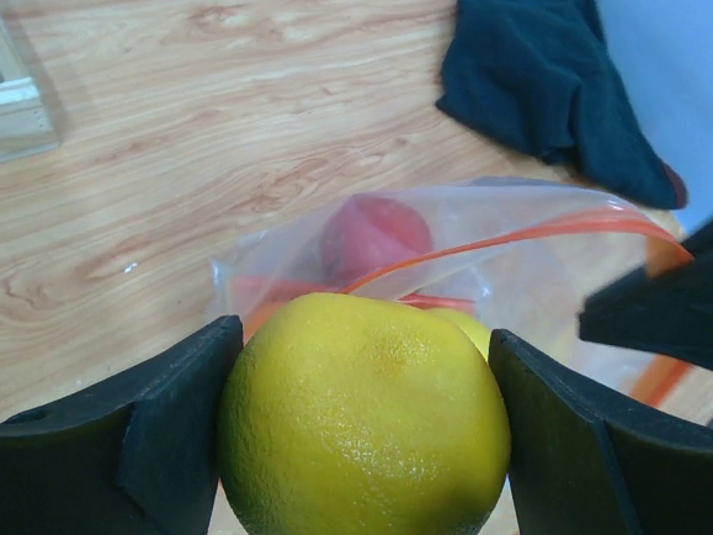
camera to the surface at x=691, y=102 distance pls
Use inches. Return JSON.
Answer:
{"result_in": 21.0}
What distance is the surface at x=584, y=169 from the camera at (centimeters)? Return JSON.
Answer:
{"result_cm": 47.6}
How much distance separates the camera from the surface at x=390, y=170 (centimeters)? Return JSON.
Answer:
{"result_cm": 43.3}
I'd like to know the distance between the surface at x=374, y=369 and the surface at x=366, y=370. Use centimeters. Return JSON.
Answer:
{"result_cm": 0.2}
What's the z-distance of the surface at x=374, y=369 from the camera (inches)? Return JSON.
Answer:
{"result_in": 4.2}
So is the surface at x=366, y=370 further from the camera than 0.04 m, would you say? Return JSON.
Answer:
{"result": true}
